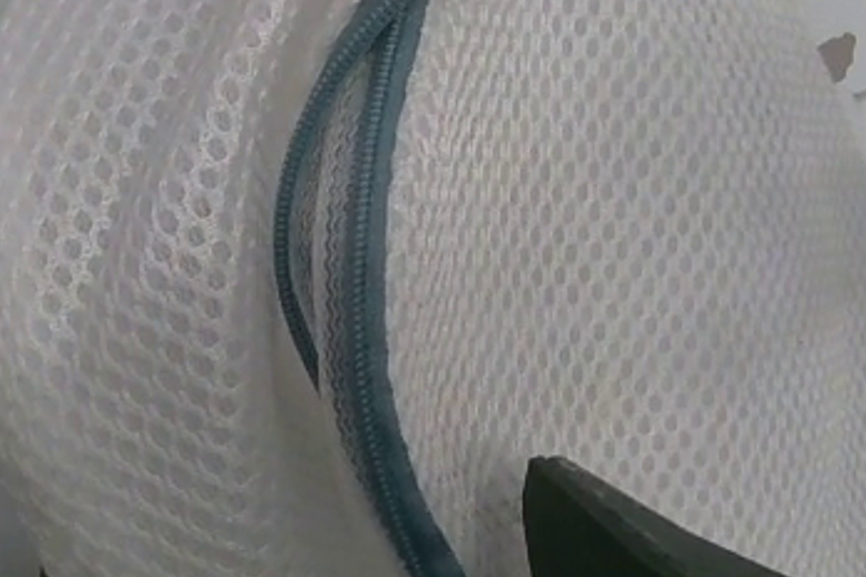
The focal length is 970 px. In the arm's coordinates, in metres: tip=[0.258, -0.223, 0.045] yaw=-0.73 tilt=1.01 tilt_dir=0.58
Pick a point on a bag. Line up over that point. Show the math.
Bag: at (414, 155)
Where the gripper would land: (241, 478)
Error right in the picture ≈ 0.015 m
Error up in the picture ≈ 0.045 m
Picture right, in the arm's axes = (cos(yaw), sin(yaw)) = (cos(-0.73), sin(-0.73)) = (0.745, -0.667)
Picture up, in the arm's axes = (-sin(yaw), cos(yaw)) = (0.667, 0.745)
Move = error right · picture right + error up · picture up = 0.015 · (0.745, -0.667) + 0.045 · (0.667, 0.745) = (0.041, 0.024) m
Target = tip + move = (0.258, -0.223) + (0.041, 0.024) = (0.299, -0.199) m
Length of the move = √(0.041² + 0.024²) = 0.048 m
Lined up before moving (within 0.02 m)? 0.048 ≥ 0.02, so no
